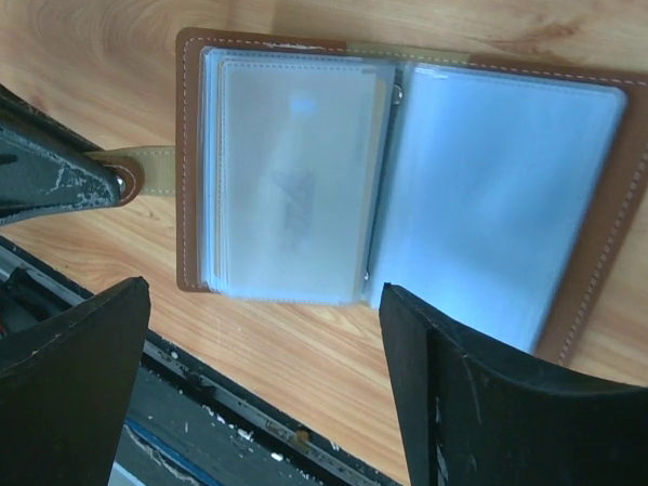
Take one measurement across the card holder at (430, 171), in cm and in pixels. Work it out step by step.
Actual size ≈ 15.0 cm
Opposite edges: (179, 171), (628, 220)
Size in the image = √((628 - 179)² + (220 - 171)²) = 452 px
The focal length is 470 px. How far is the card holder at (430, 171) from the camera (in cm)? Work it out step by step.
Depth = focal length · actual size / size in the image = 470 · 15.0 / 452 = 15.6 cm
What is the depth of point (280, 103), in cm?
15.8
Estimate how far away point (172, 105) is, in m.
0.22
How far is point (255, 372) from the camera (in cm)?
25.5
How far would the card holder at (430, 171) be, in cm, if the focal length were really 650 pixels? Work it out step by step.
Depth = focal length · actual size / size in the image = 650 · 15.0 / 452 = 21.6 cm
